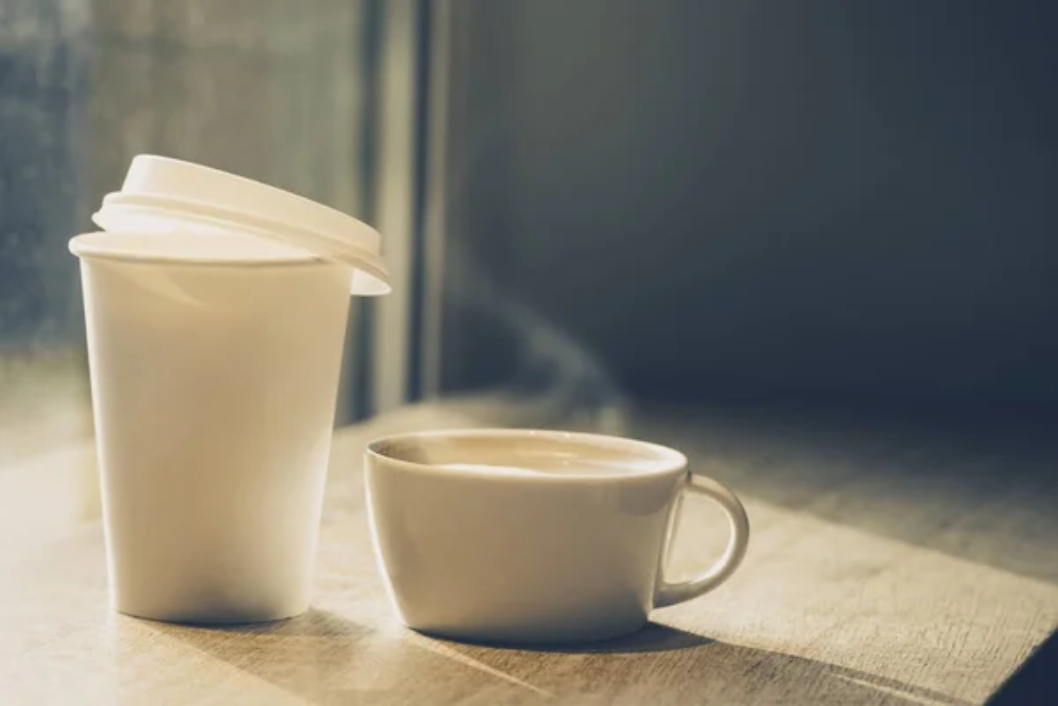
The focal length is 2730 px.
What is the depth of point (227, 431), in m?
0.818
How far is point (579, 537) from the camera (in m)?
0.814
